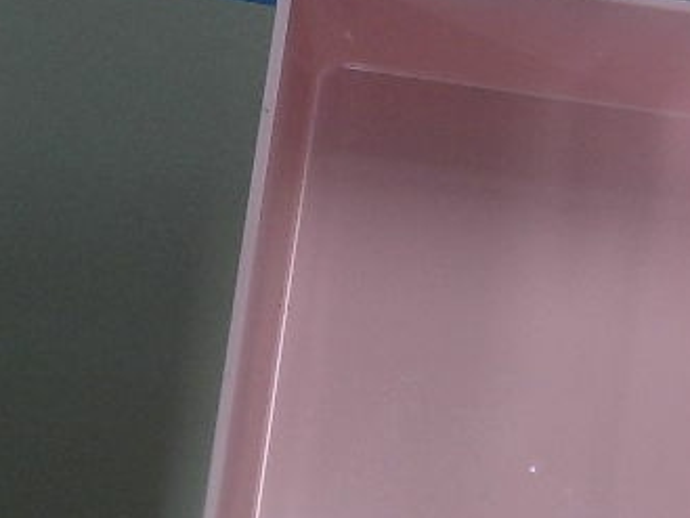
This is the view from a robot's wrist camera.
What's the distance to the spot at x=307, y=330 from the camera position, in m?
0.394

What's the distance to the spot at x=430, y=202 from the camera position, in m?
0.397

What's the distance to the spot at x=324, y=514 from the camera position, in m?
0.390

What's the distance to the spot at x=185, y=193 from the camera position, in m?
0.399

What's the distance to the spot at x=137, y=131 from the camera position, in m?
0.401

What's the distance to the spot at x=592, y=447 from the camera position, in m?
0.392

